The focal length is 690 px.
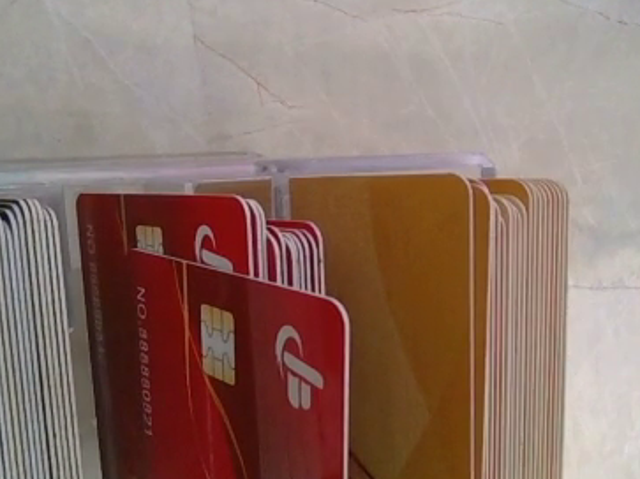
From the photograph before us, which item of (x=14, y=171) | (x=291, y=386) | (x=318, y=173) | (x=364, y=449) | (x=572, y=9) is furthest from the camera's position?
(x=572, y=9)

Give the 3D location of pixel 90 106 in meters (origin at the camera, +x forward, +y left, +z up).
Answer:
(0.150, 0.049, 0.029)

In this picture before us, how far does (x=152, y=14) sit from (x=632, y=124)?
135mm

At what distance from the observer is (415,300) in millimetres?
99

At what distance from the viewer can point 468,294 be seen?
94 mm

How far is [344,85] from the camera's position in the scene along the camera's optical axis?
170mm

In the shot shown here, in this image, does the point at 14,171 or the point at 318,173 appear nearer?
the point at 14,171

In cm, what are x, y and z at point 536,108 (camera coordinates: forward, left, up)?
(18.9, -5.8, 3.5)

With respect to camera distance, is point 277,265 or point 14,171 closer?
point 277,265

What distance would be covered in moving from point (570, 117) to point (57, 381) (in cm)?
15.3

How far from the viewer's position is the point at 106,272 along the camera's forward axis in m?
0.120

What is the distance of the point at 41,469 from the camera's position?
9.9 cm

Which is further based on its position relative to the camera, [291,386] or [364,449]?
[364,449]

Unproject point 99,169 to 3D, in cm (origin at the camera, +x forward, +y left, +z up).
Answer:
(15.2, 4.8, 1.5)

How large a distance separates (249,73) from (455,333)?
91 mm

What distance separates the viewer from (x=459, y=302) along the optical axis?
0.095 metres

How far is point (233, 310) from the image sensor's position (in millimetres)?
94

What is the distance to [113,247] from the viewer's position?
0.118 meters

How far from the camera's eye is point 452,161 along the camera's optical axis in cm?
18.2

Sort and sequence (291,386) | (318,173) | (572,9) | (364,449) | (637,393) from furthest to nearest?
(637,393), (572,9), (318,173), (364,449), (291,386)

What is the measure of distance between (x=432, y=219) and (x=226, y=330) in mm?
32

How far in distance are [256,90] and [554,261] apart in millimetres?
87
